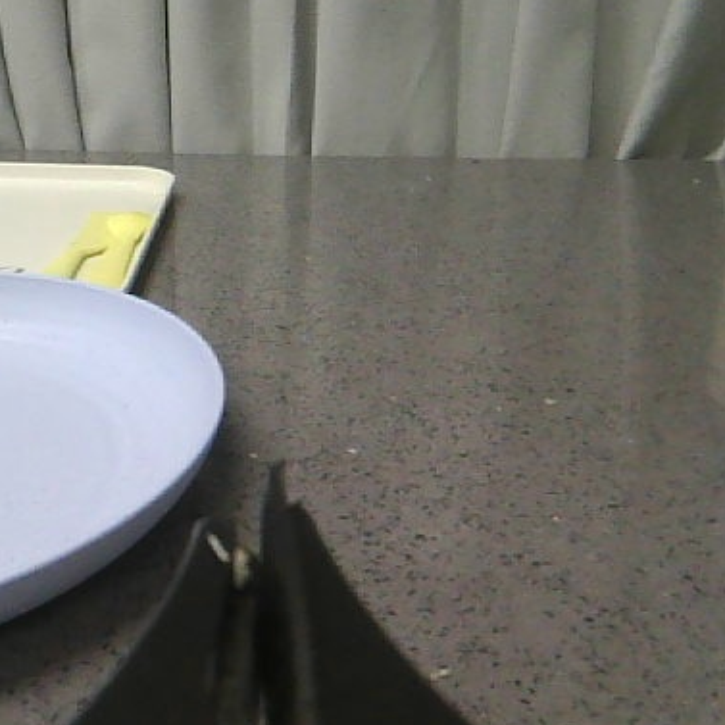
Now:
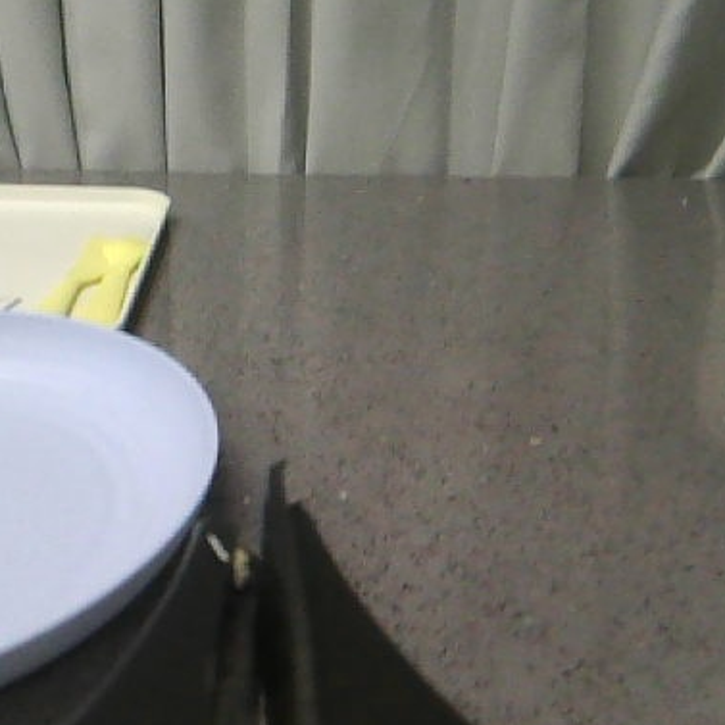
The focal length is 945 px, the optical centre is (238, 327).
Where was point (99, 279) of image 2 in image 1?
[102, 250]
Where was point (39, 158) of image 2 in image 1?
[42, 139]
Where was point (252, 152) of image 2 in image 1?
[258, 135]
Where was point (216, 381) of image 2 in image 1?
[222, 345]
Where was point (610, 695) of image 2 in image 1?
[634, 640]
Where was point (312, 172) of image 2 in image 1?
[318, 153]
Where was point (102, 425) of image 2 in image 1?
[105, 383]
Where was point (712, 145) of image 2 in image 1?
[724, 128]
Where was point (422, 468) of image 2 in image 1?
[433, 426]
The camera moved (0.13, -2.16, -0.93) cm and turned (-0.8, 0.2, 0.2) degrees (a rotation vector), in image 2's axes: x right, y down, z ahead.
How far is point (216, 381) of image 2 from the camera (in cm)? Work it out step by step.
Same point in image 1: (222, 345)
Lens distortion: small
Corrected for the turn = (222, 345) rotated by (0.8, -0.2, -0.2) degrees = (219, 332)
Shift in y = 332 - 381 = -49 px
Pixels from centre = 332 - 327 = 5 px
Depth = (focal length * move down - pixels from centre * move ahead) / shift = (945 * (-2.16) - 5 * (-0.93)) / (-49) = (-2041.2 - (-4.65)) / (-49) = -2036.55 / (-49) = 41.6 cm
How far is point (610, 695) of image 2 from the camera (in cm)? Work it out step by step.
Same point in image 1: (634, 640)
Lens distortion: small
Corrected for the turn = (634, 640) rotated by (0.8, -0.2, -0.2) degrees = (629, 624)
Shift in y = 624 - 695 = -71 px
Pixels from centre = 624 - 327 = 297 px
Depth = (focal length * move down - pixels from centre * move ahead) / shift = (945 * (-2.16) - 297 * (-0.93)) / (-71) = (-2041.2 - (-276.21)) / (-71) = -1764.99 / (-71) = 24.9 cm
